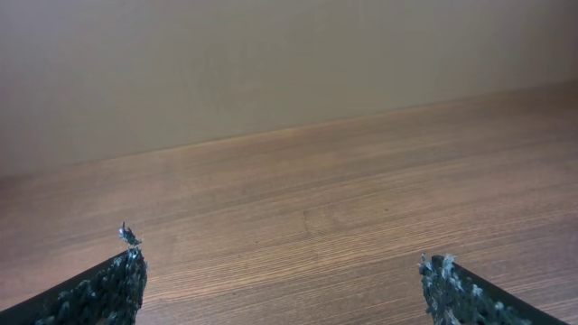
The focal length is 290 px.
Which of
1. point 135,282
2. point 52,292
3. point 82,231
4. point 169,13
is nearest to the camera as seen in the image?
point 52,292

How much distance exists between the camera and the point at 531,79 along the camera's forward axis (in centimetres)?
69.4

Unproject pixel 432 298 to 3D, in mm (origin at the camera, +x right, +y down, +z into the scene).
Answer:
(45, 43, 93)

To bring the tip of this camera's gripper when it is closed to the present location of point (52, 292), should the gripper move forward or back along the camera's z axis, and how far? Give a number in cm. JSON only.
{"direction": "back", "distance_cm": 3.2}

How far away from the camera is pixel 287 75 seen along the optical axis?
0.589m

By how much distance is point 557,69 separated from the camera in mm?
694

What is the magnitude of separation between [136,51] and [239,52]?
183 mm

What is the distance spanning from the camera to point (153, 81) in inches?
21.69

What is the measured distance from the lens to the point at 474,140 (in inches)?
19.68

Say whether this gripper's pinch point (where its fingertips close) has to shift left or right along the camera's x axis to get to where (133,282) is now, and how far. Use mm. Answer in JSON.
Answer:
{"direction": "left", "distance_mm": 46}

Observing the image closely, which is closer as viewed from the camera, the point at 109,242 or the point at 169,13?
the point at 109,242

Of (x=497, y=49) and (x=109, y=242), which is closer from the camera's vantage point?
(x=109, y=242)

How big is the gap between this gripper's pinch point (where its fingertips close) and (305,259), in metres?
0.229

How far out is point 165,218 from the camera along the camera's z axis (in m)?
0.395

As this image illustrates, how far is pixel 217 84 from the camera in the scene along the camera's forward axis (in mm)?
574

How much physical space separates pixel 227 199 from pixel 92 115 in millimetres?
353

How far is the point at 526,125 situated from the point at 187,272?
615 mm

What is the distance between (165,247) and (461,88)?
0.690 metres

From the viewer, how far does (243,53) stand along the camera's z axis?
1.823 ft

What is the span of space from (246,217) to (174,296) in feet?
0.415

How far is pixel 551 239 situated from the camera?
0.304 meters

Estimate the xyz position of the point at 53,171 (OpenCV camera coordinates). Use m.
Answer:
(-0.454, 0.017, 0.557)

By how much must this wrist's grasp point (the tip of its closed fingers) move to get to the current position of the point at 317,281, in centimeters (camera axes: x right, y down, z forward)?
(2.8, 8.2, 19.3)

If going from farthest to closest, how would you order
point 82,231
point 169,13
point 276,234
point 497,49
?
point 497,49 > point 169,13 > point 82,231 > point 276,234

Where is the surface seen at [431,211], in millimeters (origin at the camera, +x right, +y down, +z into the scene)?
(173, 60, 358)

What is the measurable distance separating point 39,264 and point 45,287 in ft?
0.155

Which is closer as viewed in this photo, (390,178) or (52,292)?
(52,292)
